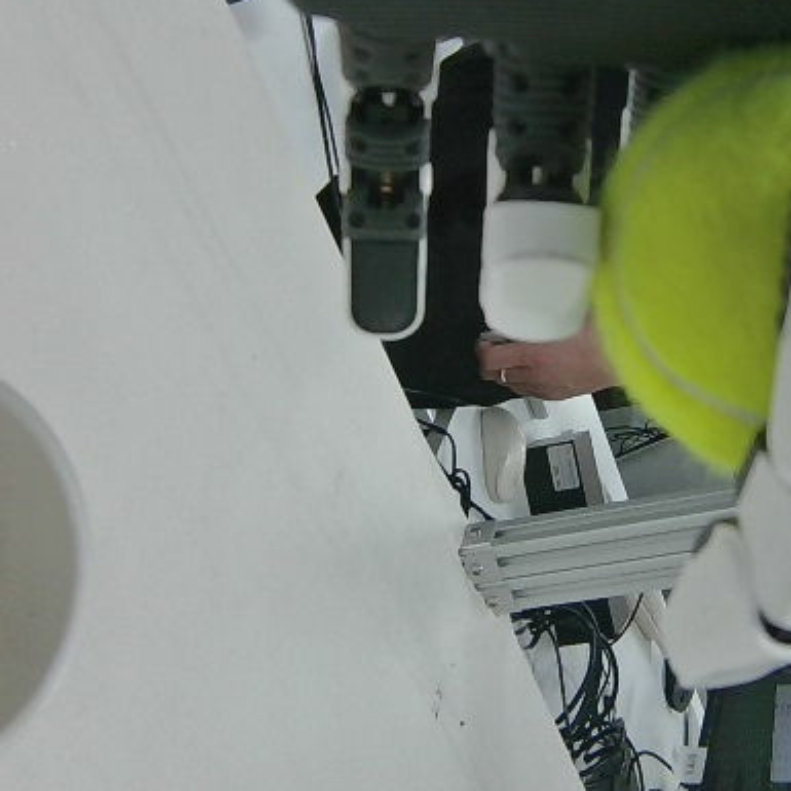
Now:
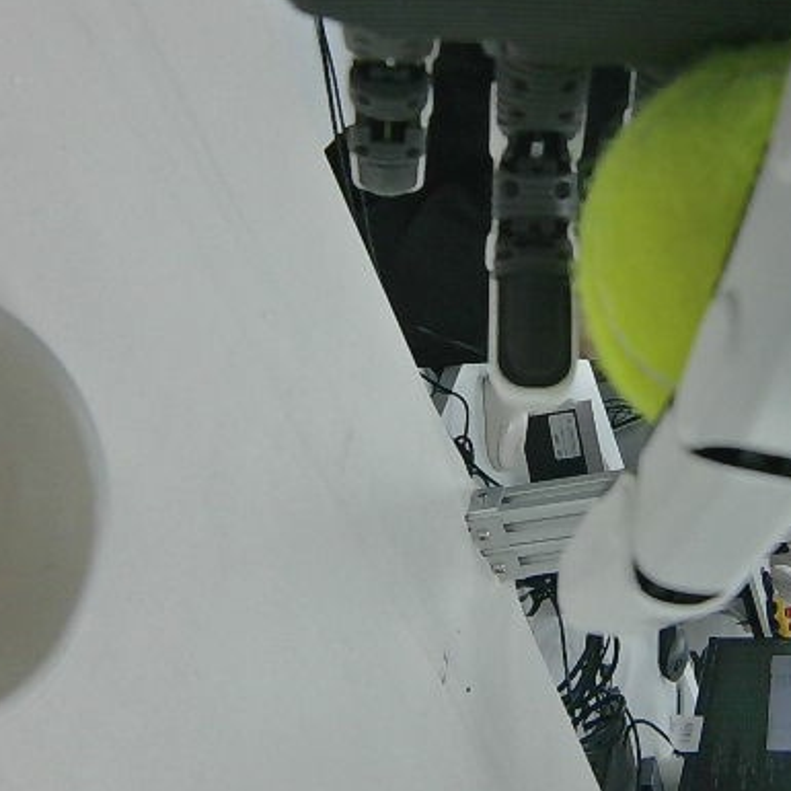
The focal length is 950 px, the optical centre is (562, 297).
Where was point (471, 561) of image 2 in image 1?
[465, 596]
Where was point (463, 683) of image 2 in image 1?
[458, 717]
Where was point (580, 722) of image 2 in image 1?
[580, 754]
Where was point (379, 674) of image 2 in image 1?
[371, 710]
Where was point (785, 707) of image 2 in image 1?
[789, 738]
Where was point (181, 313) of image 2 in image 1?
[172, 358]
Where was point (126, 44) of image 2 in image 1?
[118, 100]
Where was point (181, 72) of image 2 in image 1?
[173, 125]
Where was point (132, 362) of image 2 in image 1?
[123, 408]
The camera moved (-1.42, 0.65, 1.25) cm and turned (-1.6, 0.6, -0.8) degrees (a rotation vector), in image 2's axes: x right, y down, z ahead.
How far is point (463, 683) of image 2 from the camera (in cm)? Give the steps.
Match in image 1: (458, 717)
Lens distortion: small
With the camera's turn undone = (458, 717) rotated by (1.6, -0.6, 0.8) degrees = (444, 685)
Parallax in x = 444 - 463 = -19 px
Pixels from centre = 444 - 562 = -118 px
Depth = (focal length * move right - pixels from centre * move ahead) / parallax = (950 * (-1.42) - (-118) * 1.25) / (-19) = (-1349 - (-147.5)) / (-19) = -1201.5 / (-19) = 63.2 cm
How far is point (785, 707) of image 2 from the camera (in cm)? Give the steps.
Match in image 1: (789, 738)
Lens distortion: small
With the camera's turn undone = (789, 738) rotated by (1.6, -0.6, 0.8) degrees = (770, 708)
Parallax in x = 770 - 785 = -15 px
Pixels from centre = 770 - 562 = 208 px
Depth = (focal length * move right - pixels from centre * move ahead) / parallax = (950 * (-1.42) - 208 * 1.25) / (-15) = (-1349 - 260) / (-15) = -1609 / (-15) = 107.3 cm
